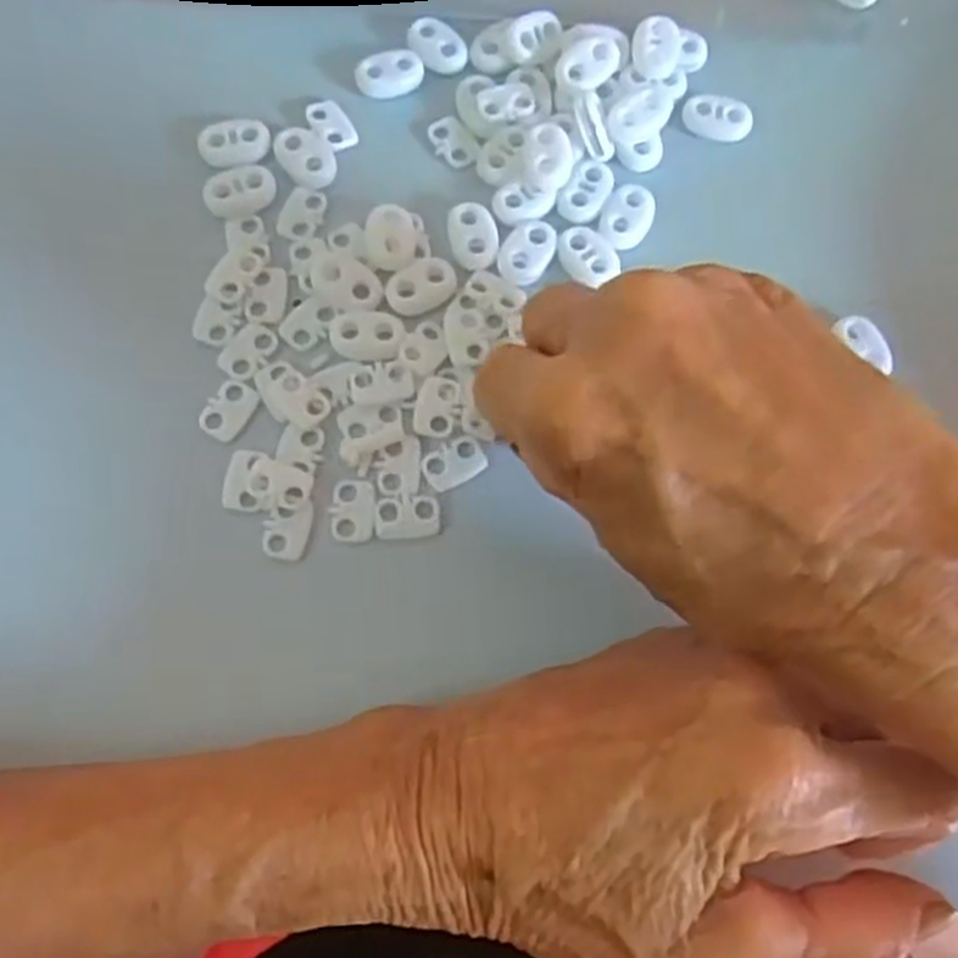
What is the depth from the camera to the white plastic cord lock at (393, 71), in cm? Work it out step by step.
Edges: (353, 74), (424, 74)
Actual size across the line of sight ≈ 2.3 cm
Size in pixels = 424 − 353 = 71 px
Focal length ≈ 970 px
Depth = focal length × actual size ÷ size in pixels = 970 × 2.3 ÷ 71 = 31.4 cm
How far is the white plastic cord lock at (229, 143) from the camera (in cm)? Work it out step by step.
Edges: (197, 149), (271, 136)
Actual size across the line of sight ≈ 2.3 cm
Size in pixels = √((271 − 197)² + (149 − 136)²) = 75 px
Depth = focal length × actual size ÷ size in pixels = 970 × 2.3 ÷ 75 = 29.7 cm
